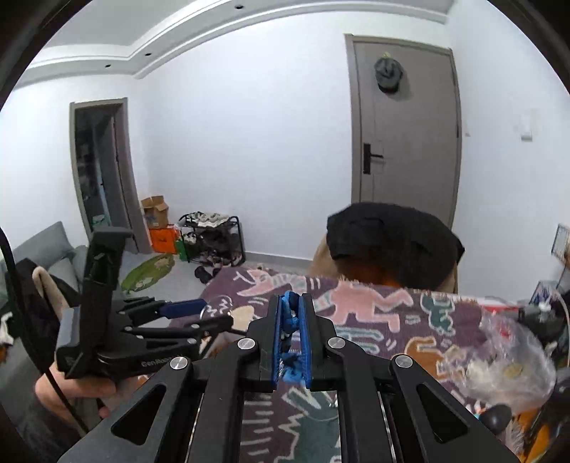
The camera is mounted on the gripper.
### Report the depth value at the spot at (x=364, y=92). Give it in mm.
1241 millimeters.

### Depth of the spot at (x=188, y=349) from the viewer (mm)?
138 millimeters.

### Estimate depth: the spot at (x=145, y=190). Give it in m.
2.248 meters.

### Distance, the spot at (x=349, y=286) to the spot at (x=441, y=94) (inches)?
64.8 inches.

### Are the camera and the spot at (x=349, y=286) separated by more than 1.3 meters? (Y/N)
N.

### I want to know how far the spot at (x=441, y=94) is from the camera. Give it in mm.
1035 millimeters.

